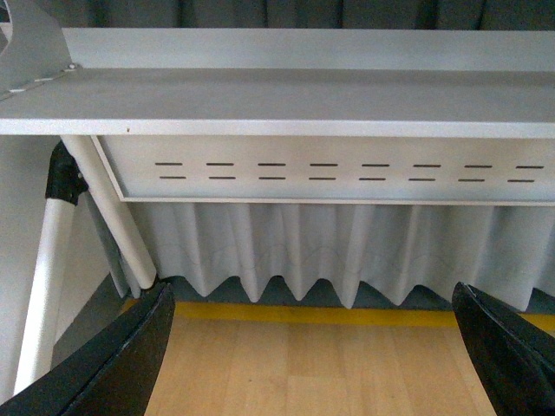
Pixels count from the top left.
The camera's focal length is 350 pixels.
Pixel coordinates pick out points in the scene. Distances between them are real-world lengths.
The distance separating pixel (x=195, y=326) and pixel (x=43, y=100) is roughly 542 mm.
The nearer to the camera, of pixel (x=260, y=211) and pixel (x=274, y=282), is pixel (x=260, y=211).
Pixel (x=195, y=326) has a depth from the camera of 778 mm.
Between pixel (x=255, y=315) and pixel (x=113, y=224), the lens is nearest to pixel (x=113, y=224).
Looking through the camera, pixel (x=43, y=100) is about 419 mm away.
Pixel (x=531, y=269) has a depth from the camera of 618 mm.
